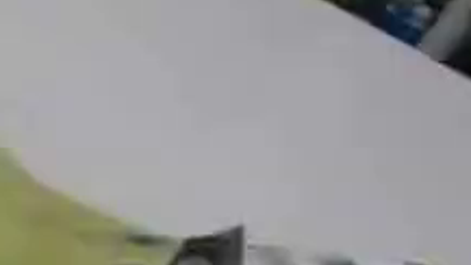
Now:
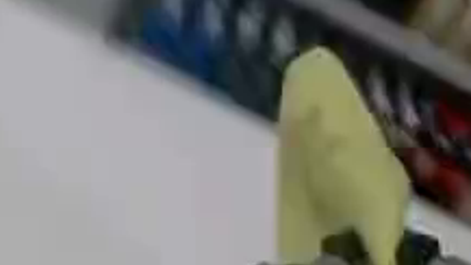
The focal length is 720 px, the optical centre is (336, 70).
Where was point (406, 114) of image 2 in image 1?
out of view
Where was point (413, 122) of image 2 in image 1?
out of view
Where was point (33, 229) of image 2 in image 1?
out of view
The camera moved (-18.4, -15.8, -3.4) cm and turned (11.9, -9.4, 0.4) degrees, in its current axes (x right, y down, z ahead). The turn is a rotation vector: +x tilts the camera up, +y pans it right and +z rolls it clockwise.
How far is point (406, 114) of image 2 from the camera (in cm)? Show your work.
In image 1: out of view, so can't triangulate
Estimated depth ≈ 144.2 cm
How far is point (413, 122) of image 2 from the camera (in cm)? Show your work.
In image 1: out of view, so can't triangulate
Estimated depth ≈ 142.6 cm
